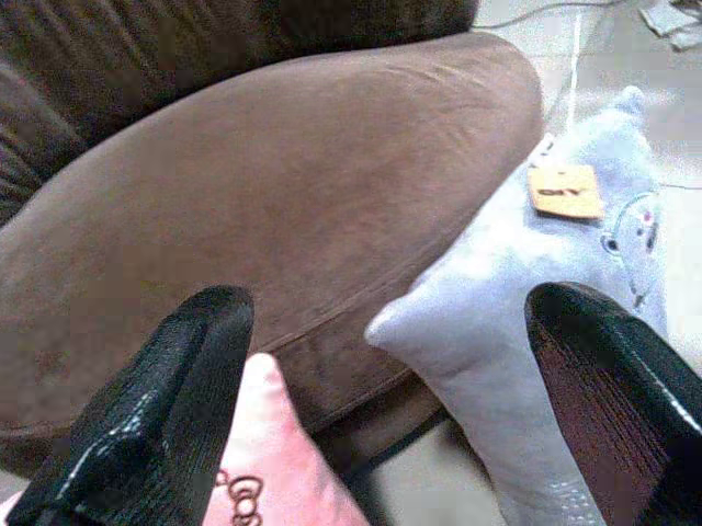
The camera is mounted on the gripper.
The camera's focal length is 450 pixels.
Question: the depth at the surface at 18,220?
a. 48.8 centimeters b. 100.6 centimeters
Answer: a

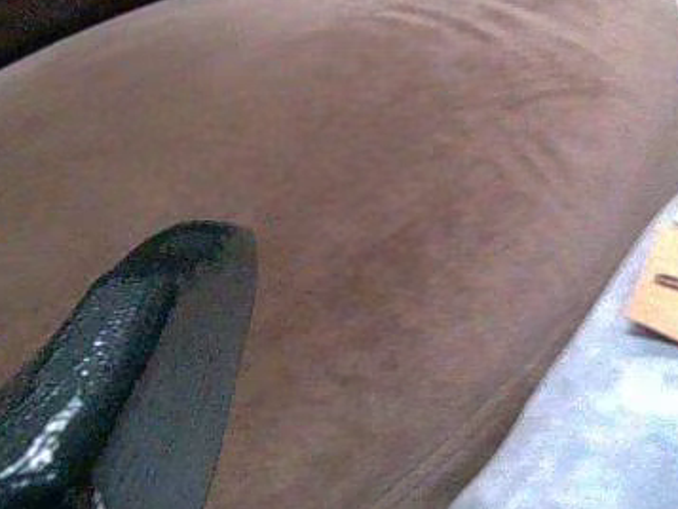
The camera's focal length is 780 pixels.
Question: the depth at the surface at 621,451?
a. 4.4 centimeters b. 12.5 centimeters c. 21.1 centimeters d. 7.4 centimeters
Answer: c

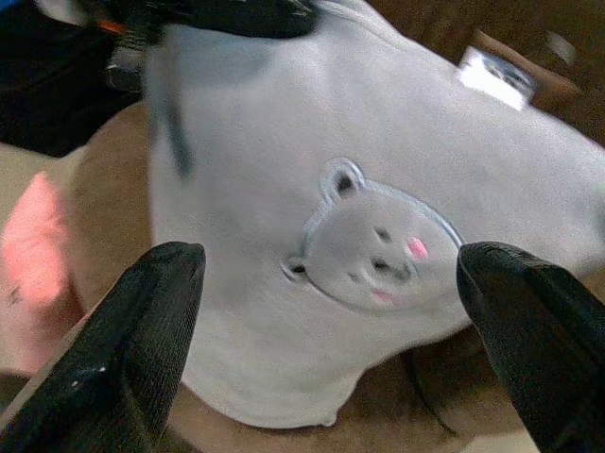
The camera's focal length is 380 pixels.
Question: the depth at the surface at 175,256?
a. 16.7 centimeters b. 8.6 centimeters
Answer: b

